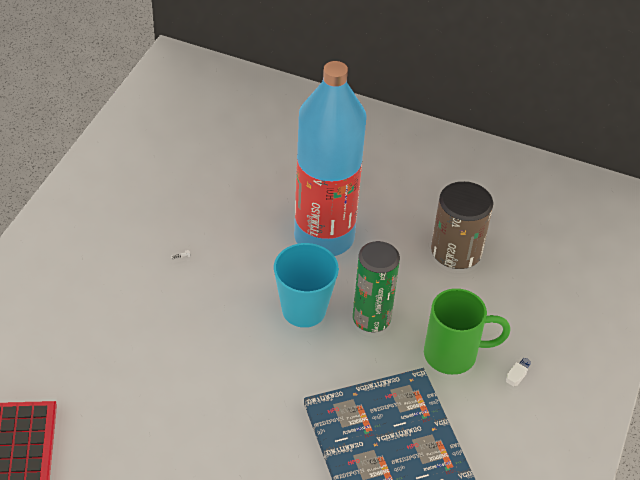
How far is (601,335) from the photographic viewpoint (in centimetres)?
161.4

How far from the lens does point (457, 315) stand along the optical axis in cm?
157.4

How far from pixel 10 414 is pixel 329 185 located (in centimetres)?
50.1

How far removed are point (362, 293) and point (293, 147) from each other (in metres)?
0.368

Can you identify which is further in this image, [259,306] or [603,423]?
[259,306]

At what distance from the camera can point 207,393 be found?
1525mm

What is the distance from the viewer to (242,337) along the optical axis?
1.586 m

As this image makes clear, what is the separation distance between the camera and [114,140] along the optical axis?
71.76 inches

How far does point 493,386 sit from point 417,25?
0.563 m

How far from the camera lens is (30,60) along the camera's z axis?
324.5 centimetres

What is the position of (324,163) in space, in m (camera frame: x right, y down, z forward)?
(0.006, -0.100, 1.545)

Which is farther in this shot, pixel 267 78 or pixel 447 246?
pixel 267 78

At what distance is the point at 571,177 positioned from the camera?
5.944 feet

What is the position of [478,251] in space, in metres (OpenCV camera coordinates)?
(0.222, 0.016, 1.662)

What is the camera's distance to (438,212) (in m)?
1.632

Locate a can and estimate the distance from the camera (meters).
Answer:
(375,286), 1.523 meters

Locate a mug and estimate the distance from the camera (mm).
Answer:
(458, 344), 1510 mm

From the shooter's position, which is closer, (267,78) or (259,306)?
(259,306)

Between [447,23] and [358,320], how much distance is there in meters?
0.475
